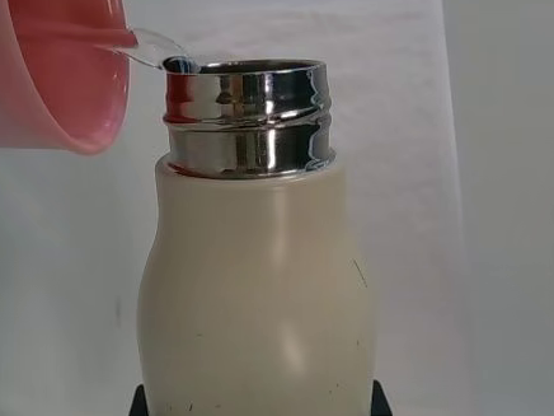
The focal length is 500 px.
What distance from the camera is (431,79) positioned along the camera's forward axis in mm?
604

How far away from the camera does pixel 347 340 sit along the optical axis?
0.432ft

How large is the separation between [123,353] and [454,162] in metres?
0.421

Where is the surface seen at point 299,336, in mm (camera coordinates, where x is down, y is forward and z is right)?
(32, 122, 5)

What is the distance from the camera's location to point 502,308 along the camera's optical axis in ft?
2.195

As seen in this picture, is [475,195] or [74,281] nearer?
[74,281]

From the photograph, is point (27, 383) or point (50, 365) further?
point (50, 365)

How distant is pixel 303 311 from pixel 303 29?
0.561m

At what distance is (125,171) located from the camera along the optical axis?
0.370 m

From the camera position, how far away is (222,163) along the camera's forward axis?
0.378ft

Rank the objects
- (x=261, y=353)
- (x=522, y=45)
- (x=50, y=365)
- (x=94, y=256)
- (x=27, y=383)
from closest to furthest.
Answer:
(x=261, y=353), (x=27, y=383), (x=50, y=365), (x=94, y=256), (x=522, y=45)

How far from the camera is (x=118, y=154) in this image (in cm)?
36.0

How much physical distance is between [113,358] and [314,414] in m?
0.236

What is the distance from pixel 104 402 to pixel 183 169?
0.810ft

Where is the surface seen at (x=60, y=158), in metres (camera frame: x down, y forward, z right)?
(-0.028, 0.272, -0.121)

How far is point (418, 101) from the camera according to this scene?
59.7 cm

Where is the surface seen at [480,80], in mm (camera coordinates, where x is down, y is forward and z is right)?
(-160, 660, 257)

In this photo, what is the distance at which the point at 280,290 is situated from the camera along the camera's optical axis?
12.0 cm

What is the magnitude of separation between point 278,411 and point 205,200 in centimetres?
5.8

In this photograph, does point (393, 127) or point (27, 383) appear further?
point (393, 127)

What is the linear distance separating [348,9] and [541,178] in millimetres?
323

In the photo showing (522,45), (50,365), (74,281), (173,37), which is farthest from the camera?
(522,45)

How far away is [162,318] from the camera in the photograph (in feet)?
0.426
